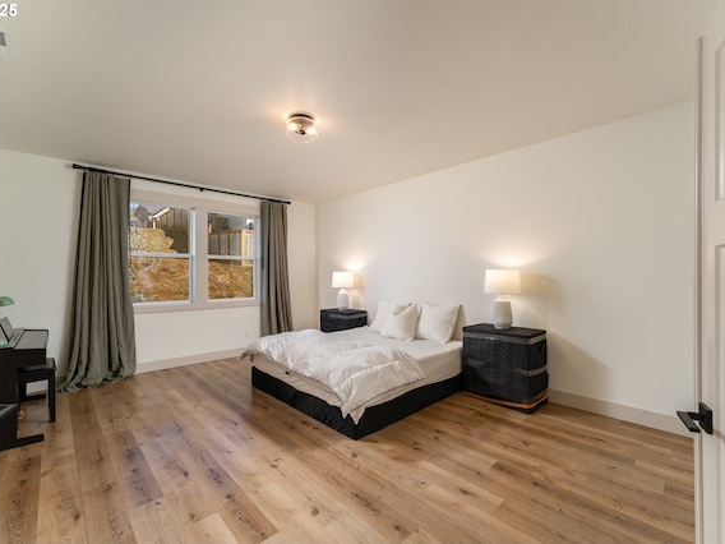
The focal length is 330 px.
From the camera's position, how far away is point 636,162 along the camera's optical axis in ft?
9.09

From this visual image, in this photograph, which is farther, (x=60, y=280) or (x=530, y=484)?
(x=60, y=280)

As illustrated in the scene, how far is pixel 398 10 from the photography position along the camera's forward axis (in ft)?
5.45

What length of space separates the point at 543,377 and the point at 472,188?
2174 millimetres

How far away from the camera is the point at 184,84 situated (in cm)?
231

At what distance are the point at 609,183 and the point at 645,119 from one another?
541 millimetres

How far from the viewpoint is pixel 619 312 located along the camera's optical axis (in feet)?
9.37

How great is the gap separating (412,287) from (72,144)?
13.5 ft

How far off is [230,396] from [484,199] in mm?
3537

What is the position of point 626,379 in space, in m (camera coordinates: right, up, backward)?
(2.29, -0.93, -2.82)

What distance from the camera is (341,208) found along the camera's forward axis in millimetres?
5683

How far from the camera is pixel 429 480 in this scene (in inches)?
80.8

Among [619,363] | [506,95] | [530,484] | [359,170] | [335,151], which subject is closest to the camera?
[530,484]

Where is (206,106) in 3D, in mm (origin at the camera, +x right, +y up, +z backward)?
(-1219, 1293, -2601)

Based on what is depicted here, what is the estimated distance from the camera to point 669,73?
7.08 ft

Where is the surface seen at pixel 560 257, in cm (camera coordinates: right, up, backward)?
(194, 14, -319)

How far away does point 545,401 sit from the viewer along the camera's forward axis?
3.20 m

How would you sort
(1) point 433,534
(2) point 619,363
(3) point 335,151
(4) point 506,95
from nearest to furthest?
(1) point 433,534 → (4) point 506,95 → (2) point 619,363 → (3) point 335,151

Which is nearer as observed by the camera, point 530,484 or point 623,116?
point 530,484

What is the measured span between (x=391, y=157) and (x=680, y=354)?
316 cm

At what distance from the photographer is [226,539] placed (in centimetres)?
161

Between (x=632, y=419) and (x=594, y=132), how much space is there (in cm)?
255

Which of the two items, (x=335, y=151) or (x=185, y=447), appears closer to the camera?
(x=185, y=447)
